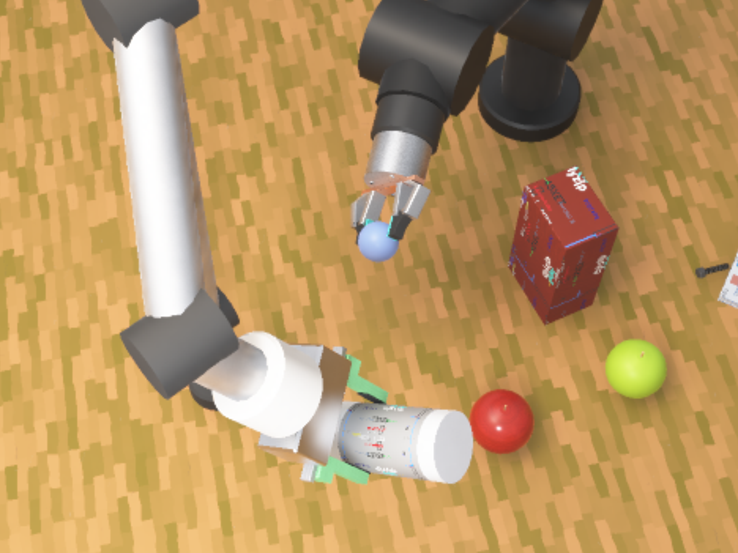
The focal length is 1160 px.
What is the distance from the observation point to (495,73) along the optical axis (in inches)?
62.45

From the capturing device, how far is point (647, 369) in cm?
133.6

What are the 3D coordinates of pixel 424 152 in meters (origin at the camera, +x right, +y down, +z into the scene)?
(0.058, -0.129, 1.207)

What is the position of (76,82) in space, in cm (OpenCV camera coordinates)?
(-41.1, -27.3, 162.5)

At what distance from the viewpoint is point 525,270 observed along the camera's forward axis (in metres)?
1.419

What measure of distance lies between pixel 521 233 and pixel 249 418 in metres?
0.641

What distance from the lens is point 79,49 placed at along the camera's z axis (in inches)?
65.18

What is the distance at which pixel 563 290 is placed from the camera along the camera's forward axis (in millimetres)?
1368

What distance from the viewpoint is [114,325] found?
1.432 metres

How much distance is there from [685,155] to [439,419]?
799mm

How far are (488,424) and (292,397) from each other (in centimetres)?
51.3

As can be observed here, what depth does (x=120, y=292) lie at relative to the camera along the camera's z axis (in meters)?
1.456

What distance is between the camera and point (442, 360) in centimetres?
140.9

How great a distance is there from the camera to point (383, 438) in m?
0.921

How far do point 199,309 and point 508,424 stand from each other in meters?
0.611

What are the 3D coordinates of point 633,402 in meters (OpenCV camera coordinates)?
(0.311, 0.149, 1.381)

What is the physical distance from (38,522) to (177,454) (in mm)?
173
